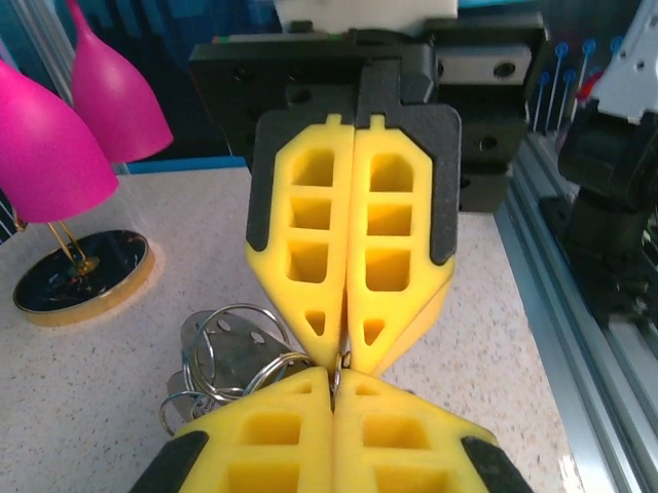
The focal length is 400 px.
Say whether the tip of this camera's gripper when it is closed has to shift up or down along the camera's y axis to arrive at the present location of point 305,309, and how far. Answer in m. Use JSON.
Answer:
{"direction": "up", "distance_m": 0.019}

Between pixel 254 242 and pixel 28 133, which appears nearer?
pixel 254 242

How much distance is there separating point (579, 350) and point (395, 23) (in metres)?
0.32

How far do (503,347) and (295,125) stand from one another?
306mm

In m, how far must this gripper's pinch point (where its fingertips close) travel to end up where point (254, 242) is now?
0.04

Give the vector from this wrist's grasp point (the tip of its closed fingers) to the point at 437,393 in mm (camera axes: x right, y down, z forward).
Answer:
(84, 82, 219)

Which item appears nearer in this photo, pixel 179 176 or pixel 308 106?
pixel 308 106

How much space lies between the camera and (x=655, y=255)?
401 mm

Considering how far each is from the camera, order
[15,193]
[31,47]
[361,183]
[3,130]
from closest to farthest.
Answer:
[361,183] < [3,130] < [15,193] < [31,47]

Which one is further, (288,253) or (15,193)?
(15,193)

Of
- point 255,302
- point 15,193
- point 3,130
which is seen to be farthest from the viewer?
point 255,302

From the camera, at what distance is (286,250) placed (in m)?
0.10

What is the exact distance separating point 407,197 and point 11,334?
507mm

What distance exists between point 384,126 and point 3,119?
318mm

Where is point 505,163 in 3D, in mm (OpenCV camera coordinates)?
(61, -28, 137)

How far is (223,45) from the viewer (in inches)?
4.49

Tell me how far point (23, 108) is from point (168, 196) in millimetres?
356

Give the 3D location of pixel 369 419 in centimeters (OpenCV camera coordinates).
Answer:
(0.7, 3.1, 7.0)

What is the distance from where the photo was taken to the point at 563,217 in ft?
1.51

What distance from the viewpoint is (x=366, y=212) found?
96 mm

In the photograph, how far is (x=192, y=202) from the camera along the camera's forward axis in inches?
24.28

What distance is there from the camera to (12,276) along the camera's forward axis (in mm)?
519

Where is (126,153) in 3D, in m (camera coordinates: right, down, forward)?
(-0.207, -0.095, 0.408)

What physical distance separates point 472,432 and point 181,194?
64.6cm

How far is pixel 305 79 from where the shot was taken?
0.371ft

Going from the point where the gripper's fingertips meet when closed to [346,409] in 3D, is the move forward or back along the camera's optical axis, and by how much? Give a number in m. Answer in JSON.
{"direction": "back", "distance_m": 0.022}

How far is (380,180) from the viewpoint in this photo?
0.10 metres
